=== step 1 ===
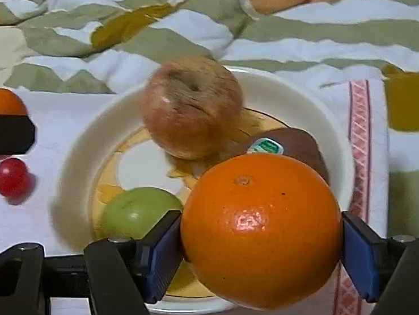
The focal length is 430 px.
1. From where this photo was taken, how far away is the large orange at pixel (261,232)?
Roughly 0.113 metres
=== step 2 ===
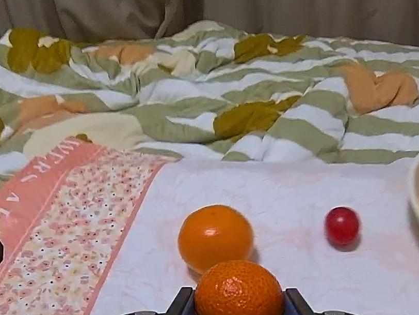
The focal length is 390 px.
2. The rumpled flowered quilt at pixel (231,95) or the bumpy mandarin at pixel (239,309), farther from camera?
The rumpled flowered quilt
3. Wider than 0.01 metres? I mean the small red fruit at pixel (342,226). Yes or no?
Yes
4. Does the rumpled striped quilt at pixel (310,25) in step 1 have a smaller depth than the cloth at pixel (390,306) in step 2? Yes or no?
No
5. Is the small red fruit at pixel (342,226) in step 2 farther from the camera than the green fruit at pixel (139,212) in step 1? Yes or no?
Yes
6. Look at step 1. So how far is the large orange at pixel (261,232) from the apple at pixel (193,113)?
Roughly 0.164 metres
